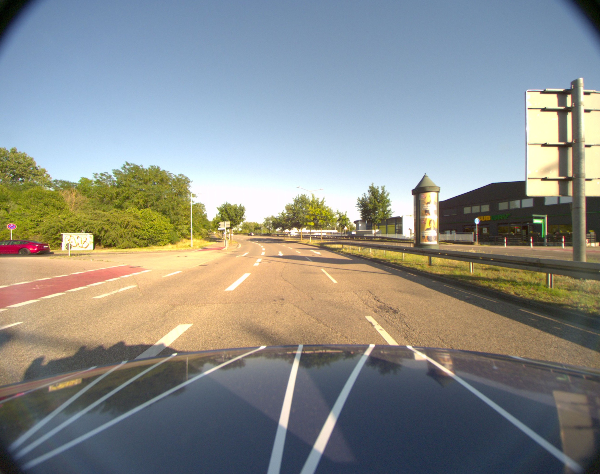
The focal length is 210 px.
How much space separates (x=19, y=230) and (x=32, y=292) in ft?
97.4

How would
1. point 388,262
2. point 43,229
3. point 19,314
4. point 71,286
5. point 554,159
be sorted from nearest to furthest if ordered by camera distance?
point 19,314, point 554,159, point 71,286, point 388,262, point 43,229

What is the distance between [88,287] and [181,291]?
11.8ft

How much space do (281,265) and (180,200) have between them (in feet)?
124

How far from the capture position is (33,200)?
28.0m

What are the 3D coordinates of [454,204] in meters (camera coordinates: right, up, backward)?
(25.15, 5.75, -34.44)

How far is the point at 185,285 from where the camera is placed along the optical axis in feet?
25.1

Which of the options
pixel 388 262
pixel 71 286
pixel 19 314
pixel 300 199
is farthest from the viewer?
pixel 300 199

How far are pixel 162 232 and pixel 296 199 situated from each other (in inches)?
1007

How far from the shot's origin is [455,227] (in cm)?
3438

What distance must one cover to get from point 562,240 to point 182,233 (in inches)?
2091

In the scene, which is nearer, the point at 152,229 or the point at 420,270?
the point at 420,270

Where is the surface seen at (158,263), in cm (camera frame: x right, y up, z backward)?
(-927, -159, -1368)

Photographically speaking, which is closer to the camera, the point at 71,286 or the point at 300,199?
the point at 71,286

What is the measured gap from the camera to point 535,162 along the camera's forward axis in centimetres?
592

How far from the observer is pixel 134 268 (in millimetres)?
12165

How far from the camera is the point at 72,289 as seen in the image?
23.5 ft

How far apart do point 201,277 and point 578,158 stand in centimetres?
1295

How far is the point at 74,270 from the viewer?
11120 mm

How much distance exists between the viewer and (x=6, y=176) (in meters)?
48.5

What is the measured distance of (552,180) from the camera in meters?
5.97

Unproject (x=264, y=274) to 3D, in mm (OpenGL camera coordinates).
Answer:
(-1737, -1621, -9828)

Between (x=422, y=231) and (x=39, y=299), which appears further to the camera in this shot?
(x=422, y=231)
